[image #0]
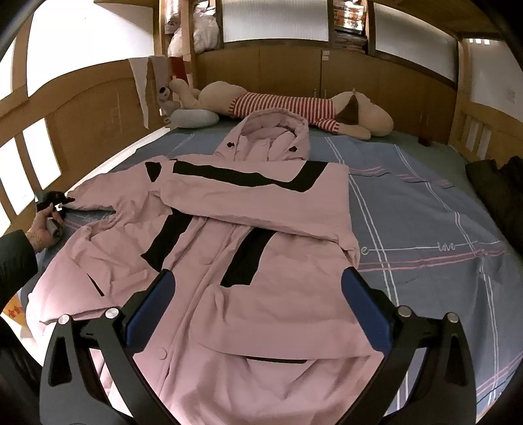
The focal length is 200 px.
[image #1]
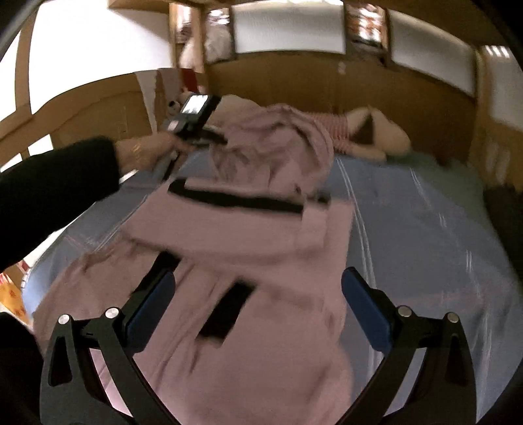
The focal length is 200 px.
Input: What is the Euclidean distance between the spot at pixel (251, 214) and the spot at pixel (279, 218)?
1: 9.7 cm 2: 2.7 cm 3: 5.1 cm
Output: 3: 5.1 cm
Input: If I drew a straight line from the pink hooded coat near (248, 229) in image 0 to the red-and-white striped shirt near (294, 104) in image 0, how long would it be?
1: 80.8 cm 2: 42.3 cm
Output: 1: 80.8 cm
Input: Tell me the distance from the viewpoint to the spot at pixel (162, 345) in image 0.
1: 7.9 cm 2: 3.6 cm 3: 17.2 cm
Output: 3: 17.2 cm
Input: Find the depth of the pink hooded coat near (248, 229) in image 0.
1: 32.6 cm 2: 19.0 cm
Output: 1: 32.6 cm
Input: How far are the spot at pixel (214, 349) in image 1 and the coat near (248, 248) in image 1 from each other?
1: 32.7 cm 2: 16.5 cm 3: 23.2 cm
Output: 2: 16.5 cm
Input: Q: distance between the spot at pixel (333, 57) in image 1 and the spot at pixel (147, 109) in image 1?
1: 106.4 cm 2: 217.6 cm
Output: 1: 106.4 cm
